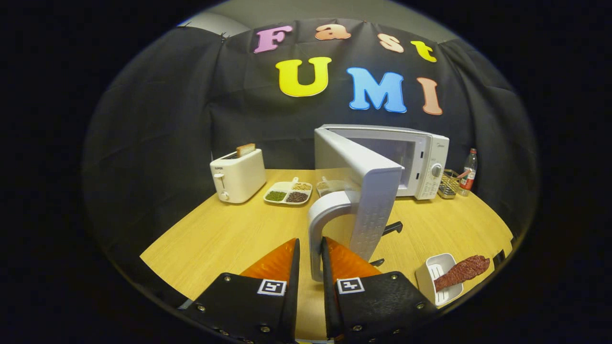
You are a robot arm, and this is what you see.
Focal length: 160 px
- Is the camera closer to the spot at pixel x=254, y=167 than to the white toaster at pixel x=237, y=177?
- no
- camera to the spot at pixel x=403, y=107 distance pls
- 67.7 centimeters
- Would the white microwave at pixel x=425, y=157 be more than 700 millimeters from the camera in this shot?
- no
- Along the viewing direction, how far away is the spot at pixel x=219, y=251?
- 26.8 centimeters
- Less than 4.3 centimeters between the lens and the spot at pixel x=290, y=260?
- no
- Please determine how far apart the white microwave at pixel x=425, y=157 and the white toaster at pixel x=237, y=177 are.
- 57.4 centimeters
